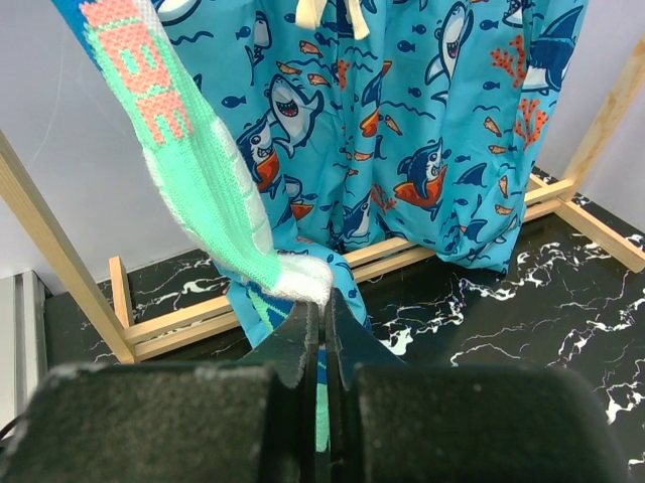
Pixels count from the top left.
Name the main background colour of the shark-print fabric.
Blue

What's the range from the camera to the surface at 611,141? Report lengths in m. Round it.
Looks like 0.54m.

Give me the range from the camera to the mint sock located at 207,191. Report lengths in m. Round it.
About 0.11m.

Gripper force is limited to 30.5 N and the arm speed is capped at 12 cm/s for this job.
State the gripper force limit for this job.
30.5 N

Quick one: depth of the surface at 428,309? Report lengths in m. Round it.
Somewhere near 0.45m.

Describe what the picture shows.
A dark gripper holds a knitted sock in front of a wooden frame with shark-patterned fabric hanging on it, above a black marbled surface.

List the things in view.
A knitted sock, shark-print fabric, a wooden frame, a black marbled surface and a dark gripper.

